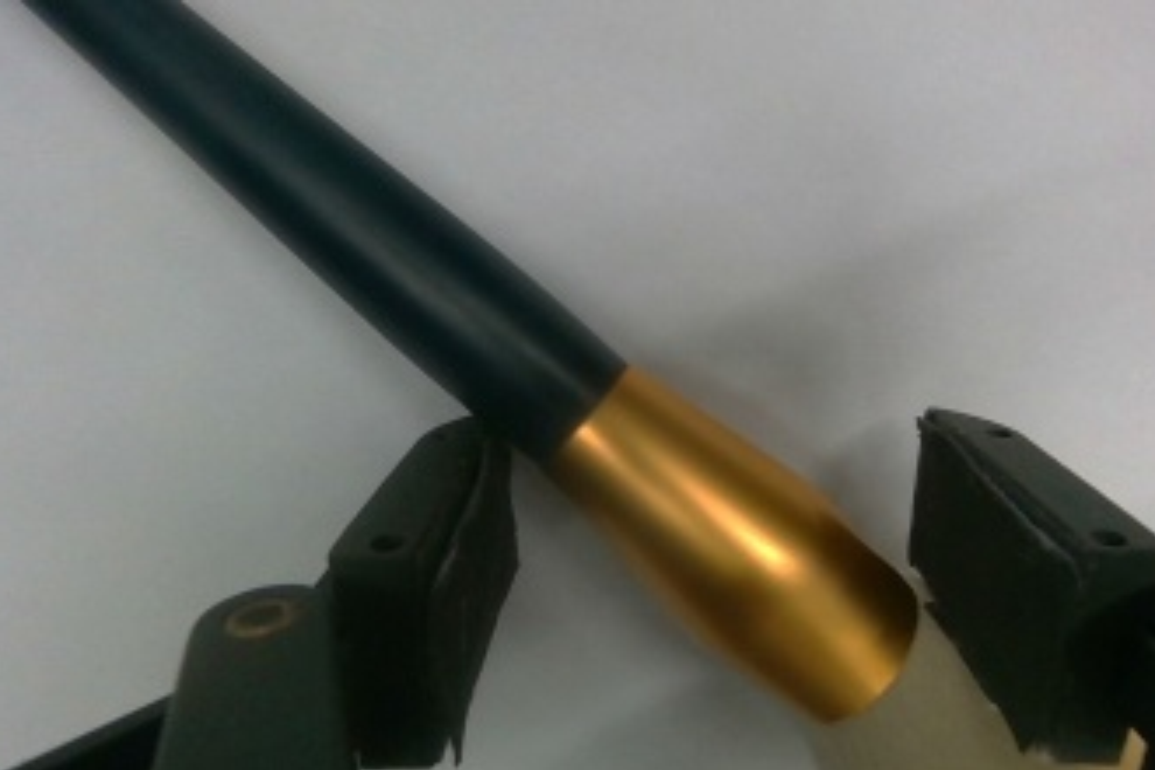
The overall length of the gold ferrule near (740, 547) works out to 41 millimeters.
To grasp the gold ferrule near (740, 547), the gripper must open about 19 millimeters.
The estimated depth of the gold ferrule near (740, 547) from the camera is 77 millimeters.
